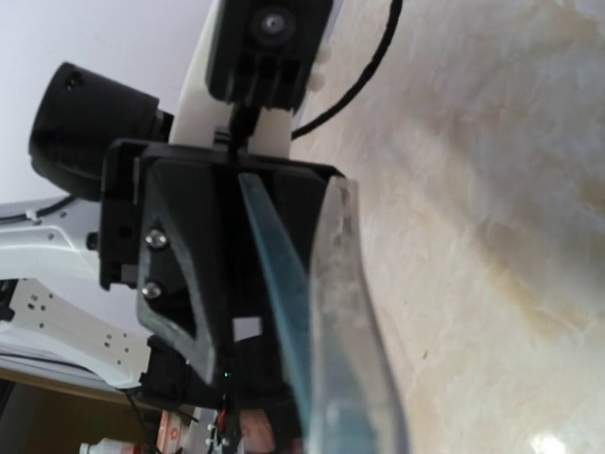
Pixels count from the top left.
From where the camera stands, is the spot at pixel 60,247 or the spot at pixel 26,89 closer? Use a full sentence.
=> Of the spot at pixel 60,247 and the spot at pixel 26,89, the shallower in depth is the spot at pixel 60,247.
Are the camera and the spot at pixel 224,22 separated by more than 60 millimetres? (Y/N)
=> Y
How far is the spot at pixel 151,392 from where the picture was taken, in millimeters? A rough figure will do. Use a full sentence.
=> From where the picture was taken, the spot at pixel 151,392 is about 592 millimetres away.
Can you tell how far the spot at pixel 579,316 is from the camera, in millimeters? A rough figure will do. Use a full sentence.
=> The distance between the lens and the spot at pixel 579,316 is 151 millimetres.
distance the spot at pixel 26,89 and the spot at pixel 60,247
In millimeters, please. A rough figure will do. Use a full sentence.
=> A straight line from the spot at pixel 26,89 to the spot at pixel 60,247 would be 449 millimetres long.
